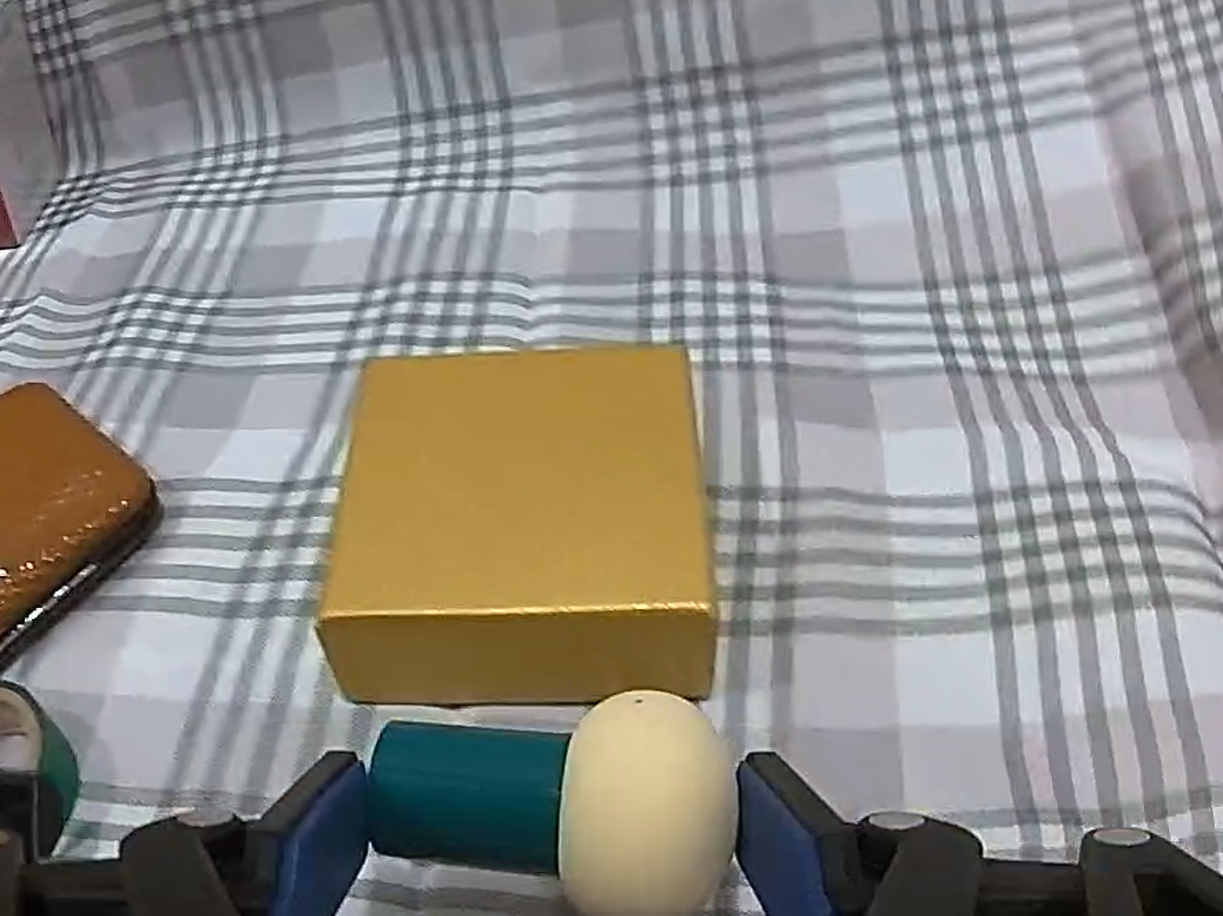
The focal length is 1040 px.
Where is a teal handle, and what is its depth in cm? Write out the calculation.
Position in the image: (453, 793)
Edges: (457, 862), (470, 727)
Size in pixels = sqrt((470 - 457)^2 + (862 - 727)^2) = 136 px
Physical size: about 1.9 cm
Distance = focal length * physical size / size in pixels = 1040 * 1.9 / 136 = 14.5 cm
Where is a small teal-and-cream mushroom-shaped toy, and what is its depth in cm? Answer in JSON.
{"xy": [622, 806], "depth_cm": 12.8}
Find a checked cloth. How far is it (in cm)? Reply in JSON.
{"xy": [1091, 64], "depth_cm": 29.9}
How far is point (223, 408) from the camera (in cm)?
30.7
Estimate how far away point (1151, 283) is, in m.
0.283
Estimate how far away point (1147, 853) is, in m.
0.082
